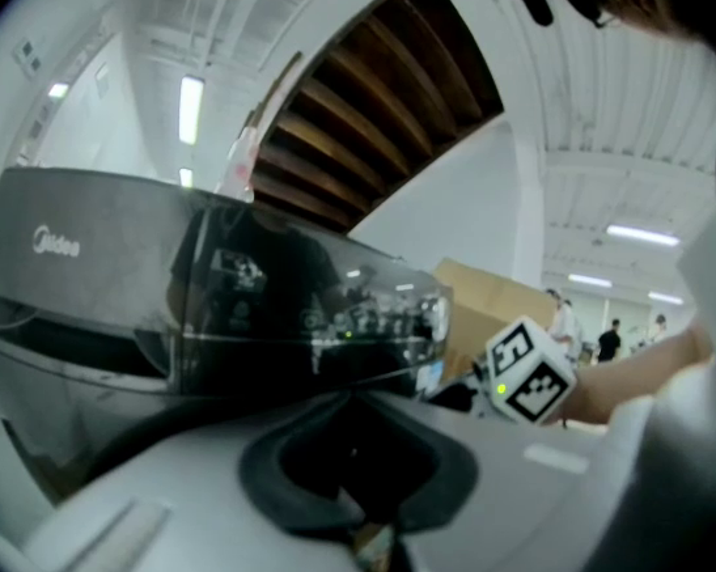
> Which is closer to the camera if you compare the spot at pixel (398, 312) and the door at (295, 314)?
door at (295, 314)
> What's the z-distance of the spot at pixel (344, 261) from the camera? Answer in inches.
6.4
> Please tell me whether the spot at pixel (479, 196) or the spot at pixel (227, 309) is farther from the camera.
spot at pixel (479, 196)
